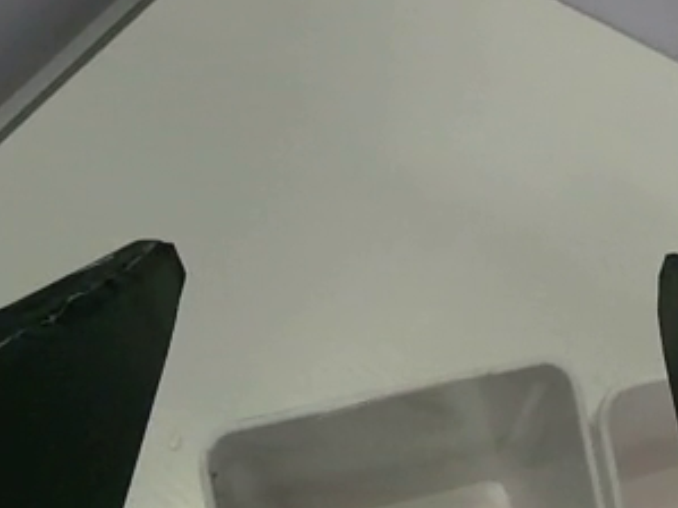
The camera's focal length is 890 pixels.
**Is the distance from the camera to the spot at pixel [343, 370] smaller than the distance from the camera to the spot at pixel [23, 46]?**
Yes

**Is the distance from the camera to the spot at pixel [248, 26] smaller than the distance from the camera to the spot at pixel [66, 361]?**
No

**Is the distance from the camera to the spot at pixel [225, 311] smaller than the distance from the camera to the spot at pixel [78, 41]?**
Yes

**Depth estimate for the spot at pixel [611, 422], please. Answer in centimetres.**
22.6 cm

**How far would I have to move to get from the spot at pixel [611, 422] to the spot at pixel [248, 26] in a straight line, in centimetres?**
29.6 cm

